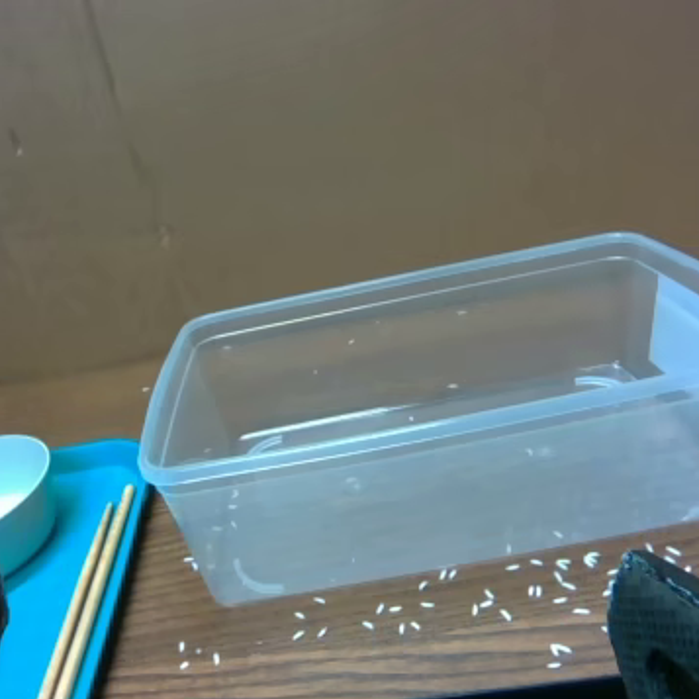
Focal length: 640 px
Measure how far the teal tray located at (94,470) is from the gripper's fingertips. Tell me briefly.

approx 418 mm

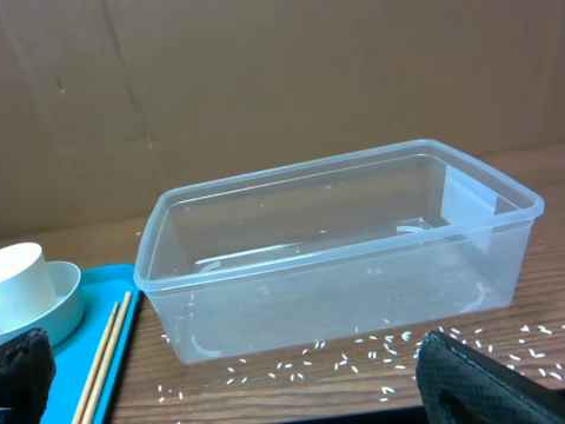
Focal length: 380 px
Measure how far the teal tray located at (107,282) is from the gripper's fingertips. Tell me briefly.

approx 419 mm

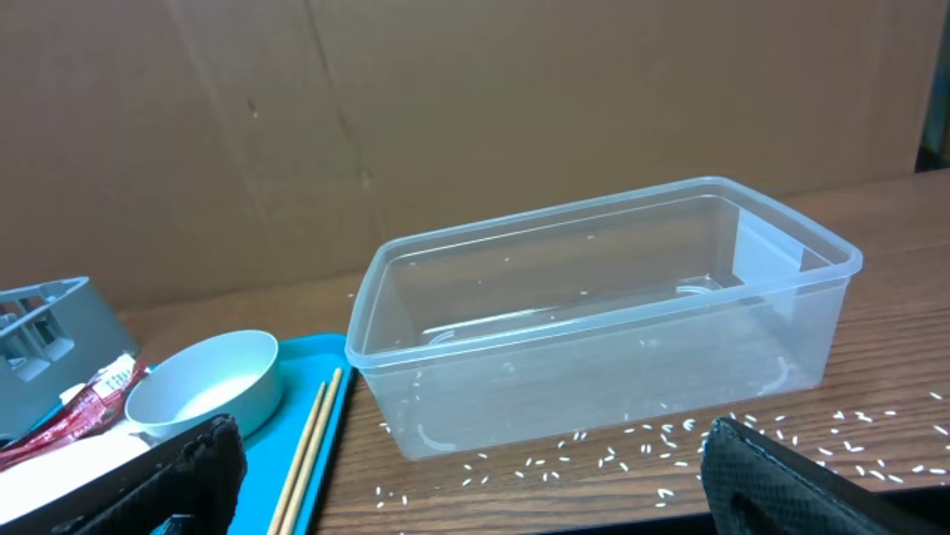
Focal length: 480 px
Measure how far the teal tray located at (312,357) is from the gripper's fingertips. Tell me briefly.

approx 418 mm

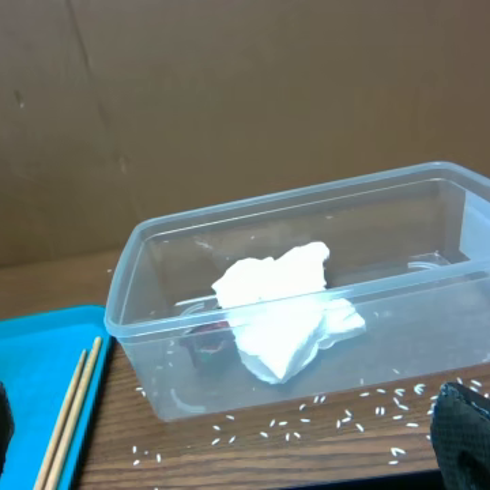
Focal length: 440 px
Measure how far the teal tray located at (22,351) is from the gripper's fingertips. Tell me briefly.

approx 422 mm

